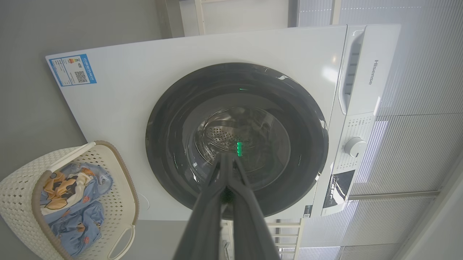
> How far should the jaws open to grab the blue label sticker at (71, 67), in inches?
2.6 inches
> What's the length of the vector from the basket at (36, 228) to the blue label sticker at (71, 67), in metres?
0.354 metres
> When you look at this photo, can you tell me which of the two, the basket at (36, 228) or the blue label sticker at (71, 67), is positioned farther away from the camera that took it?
the blue label sticker
